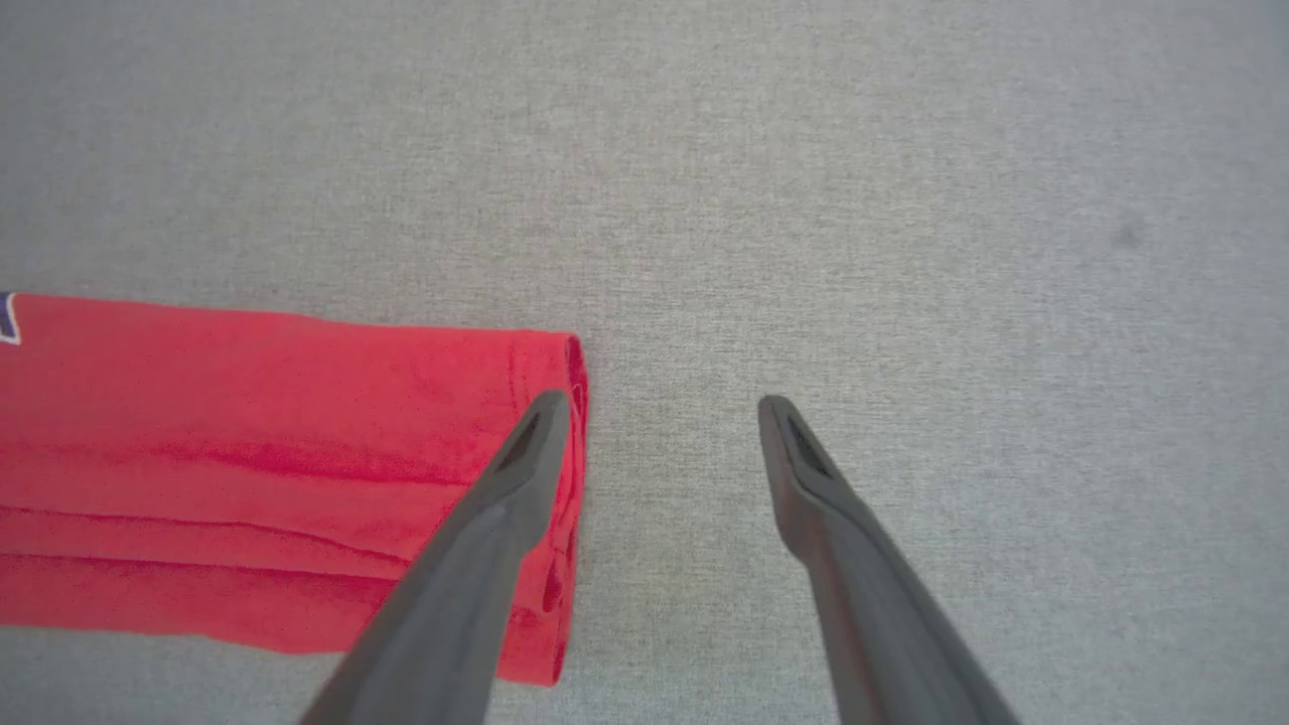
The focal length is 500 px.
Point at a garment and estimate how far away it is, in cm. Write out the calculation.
Pixel: (248, 449)
Edge pixels: (273, 648), (297, 316)
Size in pixels = √((297 − 273)² + (648 − 316)²) = 333 px
Real size ≈ 11.4 cm
Distance from the camera = focal length × real size ÷ size in pixels = 500 × 11.4 ÷ 333 = 17.1 cm
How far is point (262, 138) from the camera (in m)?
0.197
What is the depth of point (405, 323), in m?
0.182
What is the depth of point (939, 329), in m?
0.178
